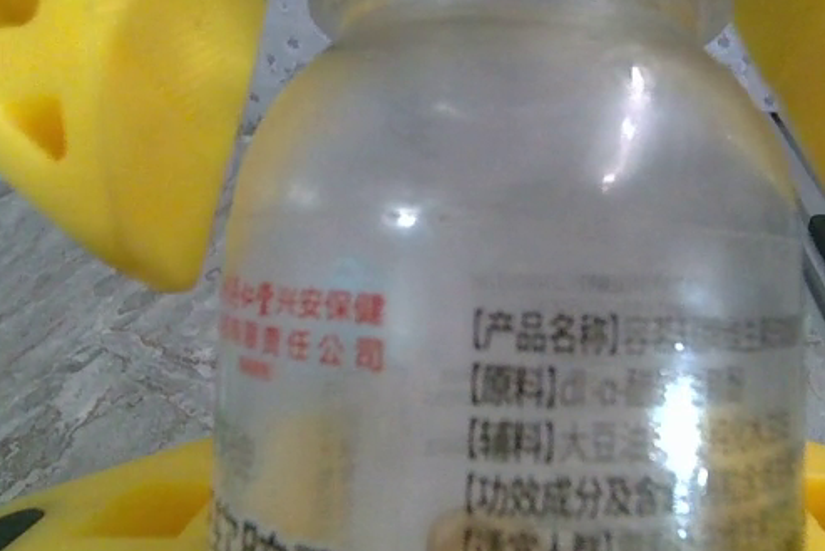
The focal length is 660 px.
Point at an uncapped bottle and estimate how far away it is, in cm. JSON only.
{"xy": [514, 303], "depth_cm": 4.0}
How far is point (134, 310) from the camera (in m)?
0.47
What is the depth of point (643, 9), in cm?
5.0
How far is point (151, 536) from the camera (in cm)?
6.3
